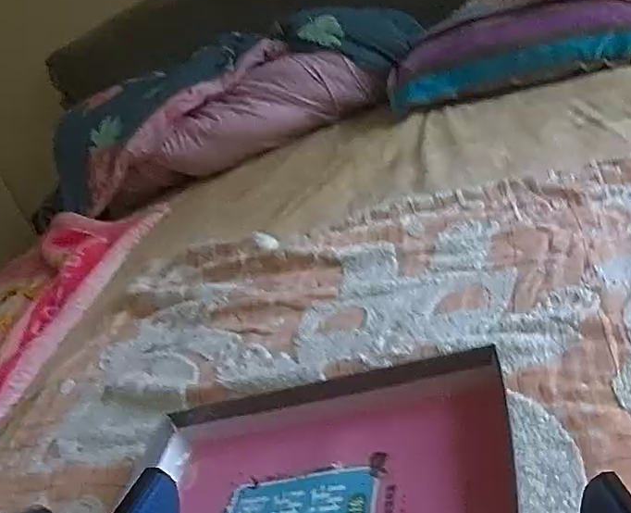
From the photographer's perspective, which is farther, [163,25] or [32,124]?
[32,124]

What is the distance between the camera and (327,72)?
4.311 ft

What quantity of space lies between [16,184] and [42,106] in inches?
20.39

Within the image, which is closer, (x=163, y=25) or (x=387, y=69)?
(x=387, y=69)

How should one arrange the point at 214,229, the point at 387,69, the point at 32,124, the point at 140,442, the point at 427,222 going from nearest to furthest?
the point at 140,442, the point at 427,222, the point at 214,229, the point at 387,69, the point at 32,124

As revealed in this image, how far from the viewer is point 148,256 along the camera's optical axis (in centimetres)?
110.0

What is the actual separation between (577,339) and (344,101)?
1039 millimetres

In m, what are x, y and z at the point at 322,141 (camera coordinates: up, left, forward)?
(0.270, -0.013, 1.316)

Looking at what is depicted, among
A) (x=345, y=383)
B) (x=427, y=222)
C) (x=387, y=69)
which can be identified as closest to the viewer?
(x=345, y=383)

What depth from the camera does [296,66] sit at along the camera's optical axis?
1331 mm

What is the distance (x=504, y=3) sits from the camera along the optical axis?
47.04 inches

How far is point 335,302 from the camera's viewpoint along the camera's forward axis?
623mm

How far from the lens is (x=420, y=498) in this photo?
34.3 cm

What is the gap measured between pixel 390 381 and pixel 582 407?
14.9 cm

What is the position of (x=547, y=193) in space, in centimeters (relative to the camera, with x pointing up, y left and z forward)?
(8.3, -27.9, 65.0)

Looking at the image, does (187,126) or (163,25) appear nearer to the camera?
(187,126)

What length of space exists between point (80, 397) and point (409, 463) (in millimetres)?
483

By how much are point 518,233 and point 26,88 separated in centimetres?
264.5

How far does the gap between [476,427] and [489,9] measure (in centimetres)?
110.8

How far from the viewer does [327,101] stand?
4.401 feet

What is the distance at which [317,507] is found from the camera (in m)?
0.37

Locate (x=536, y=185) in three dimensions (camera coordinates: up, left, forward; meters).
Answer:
(0.094, -0.272, 0.670)

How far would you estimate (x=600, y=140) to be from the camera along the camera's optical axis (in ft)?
2.44
